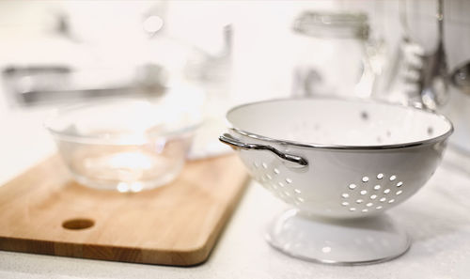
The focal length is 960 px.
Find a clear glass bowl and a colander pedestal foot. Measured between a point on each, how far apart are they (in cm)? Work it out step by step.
Clear glass bowl: pixel (124, 143), depth ~ 129.4 cm
Colander pedestal foot: pixel (337, 238), depth ~ 106.9 cm
Difference across the image ~ 28.4 cm
Depth difference = 129.4 - 106.9 = 22.5 cm
Distance = sqrt(difference across the image**2 + depth difference**2) = sqrt(28.4**2 + 22.5**2) = 36.2 cm
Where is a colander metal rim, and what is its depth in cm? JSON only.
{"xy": [344, 147], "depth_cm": 98.3}
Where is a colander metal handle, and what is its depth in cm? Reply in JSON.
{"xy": [261, 147], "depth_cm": 101.7}
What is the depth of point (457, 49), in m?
1.391
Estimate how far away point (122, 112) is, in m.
1.491
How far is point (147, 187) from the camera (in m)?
1.287
